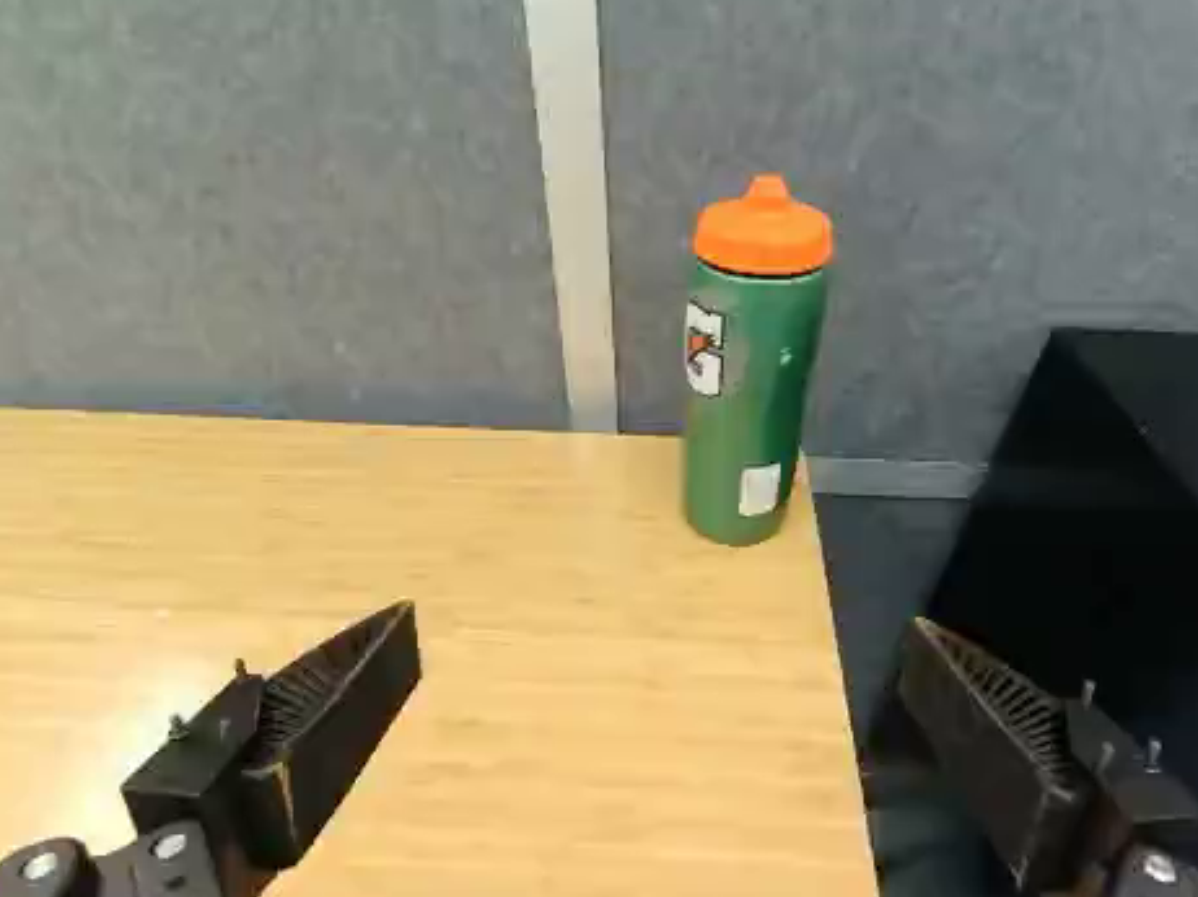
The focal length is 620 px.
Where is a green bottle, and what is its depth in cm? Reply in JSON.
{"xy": [758, 242], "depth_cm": 29.1}
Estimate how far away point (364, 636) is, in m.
0.157
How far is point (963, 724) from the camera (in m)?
0.147
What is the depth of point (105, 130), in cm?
40.3
